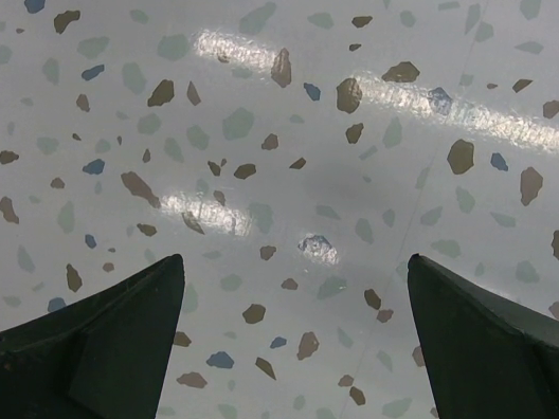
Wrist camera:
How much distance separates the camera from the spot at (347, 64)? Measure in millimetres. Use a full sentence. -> In this image, the depth of the spot at (347, 64) is roughly 229 mm.
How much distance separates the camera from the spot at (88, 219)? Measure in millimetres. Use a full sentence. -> In this image, the depth of the spot at (88, 219) is roughly 276 mm.
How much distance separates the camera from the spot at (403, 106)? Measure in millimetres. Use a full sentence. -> In this image, the depth of the spot at (403, 106) is roughly 228 mm.
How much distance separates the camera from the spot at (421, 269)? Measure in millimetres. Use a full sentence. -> In this image, the depth of the spot at (421, 269) is roughly 132 mm.
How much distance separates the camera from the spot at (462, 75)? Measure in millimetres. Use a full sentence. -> In this image, the depth of the spot at (462, 75) is roughly 219 mm.
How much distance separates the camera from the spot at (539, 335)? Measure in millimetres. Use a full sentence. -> In this image, the depth of the spot at (539, 335) is roughly 74 mm.
